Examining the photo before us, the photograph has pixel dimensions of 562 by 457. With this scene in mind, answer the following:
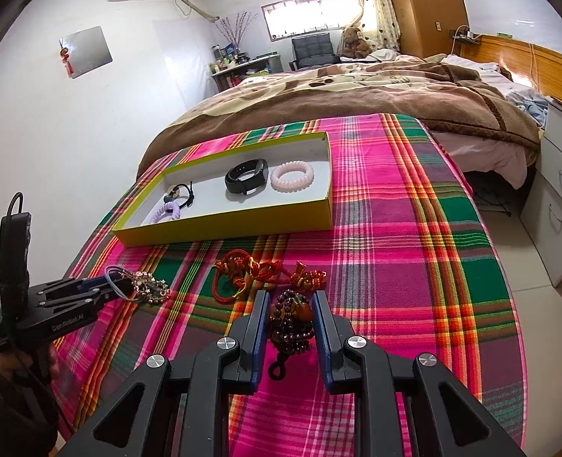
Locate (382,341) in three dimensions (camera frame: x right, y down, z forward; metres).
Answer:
(0.061, 0.067, 0.119)

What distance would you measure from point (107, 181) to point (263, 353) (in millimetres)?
1679

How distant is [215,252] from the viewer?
21.8cm

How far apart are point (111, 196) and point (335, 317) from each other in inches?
66.49

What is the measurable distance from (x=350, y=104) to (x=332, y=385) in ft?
2.551

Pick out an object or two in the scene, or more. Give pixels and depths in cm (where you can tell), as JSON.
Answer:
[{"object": "dark bead bracelet", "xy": [292, 323]}, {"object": "red knot charm", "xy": [252, 273], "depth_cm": 15.2}]

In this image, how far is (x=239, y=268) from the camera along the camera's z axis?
184 mm

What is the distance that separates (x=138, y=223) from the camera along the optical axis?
30.4 centimetres

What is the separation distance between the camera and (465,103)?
0.538 meters

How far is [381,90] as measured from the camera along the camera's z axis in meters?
0.727

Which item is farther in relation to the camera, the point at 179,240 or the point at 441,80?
the point at 441,80

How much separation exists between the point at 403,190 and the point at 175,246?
249 millimetres

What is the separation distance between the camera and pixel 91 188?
1112 millimetres

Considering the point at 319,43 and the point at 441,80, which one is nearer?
the point at 441,80

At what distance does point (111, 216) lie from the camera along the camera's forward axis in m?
0.375

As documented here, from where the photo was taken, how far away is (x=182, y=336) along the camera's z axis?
0.517 feet

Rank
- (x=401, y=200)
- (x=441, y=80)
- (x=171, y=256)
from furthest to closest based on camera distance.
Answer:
1. (x=441, y=80)
2. (x=171, y=256)
3. (x=401, y=200)

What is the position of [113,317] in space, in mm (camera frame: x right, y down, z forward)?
(-179, 91, 189)
